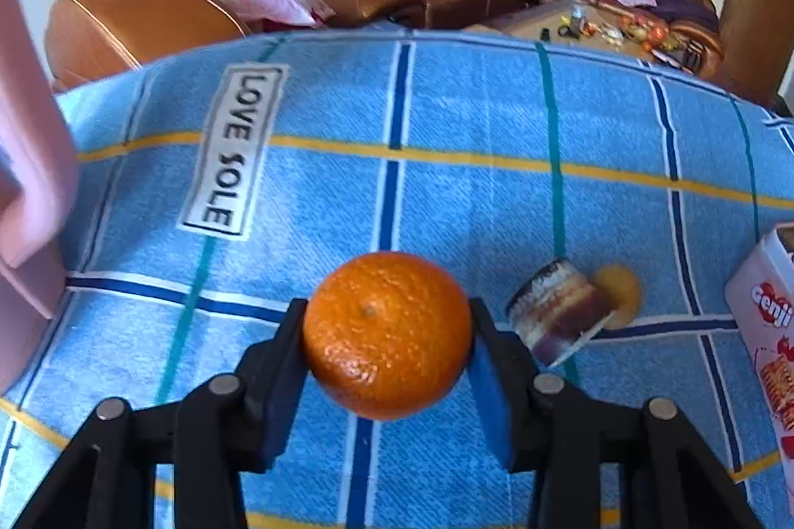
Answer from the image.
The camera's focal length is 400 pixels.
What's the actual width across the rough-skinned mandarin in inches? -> 1.7in.
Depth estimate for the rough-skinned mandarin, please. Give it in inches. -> 3.5in.
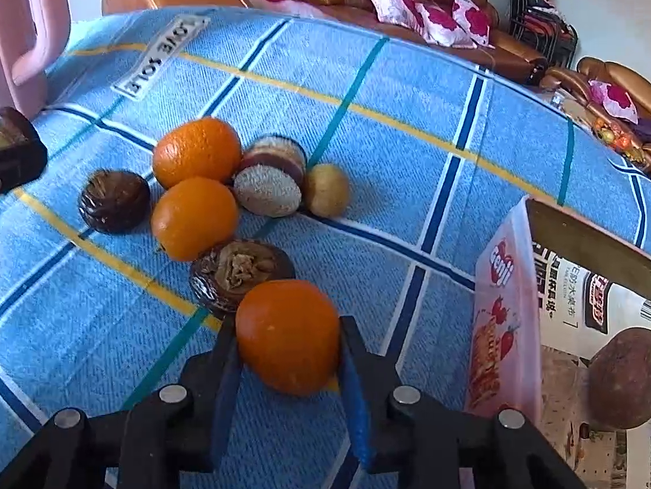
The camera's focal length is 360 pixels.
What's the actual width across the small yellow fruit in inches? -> 0.9in.
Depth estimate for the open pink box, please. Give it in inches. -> 4.4in.
